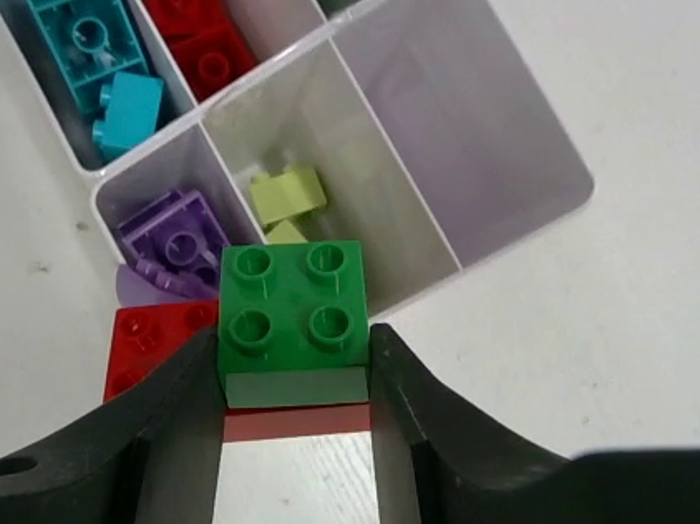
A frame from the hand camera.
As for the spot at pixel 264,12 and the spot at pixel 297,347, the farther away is the spot at pixel 264,12.
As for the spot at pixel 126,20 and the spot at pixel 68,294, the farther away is the spot at pixel 68,294.
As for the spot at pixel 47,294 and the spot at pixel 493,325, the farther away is the spot at pixel 493,325.
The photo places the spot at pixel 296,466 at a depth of thirty-one centimetres.
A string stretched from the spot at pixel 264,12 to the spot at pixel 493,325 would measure nineteen centimetres.
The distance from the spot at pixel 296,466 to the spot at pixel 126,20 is twenty-one centimetres.
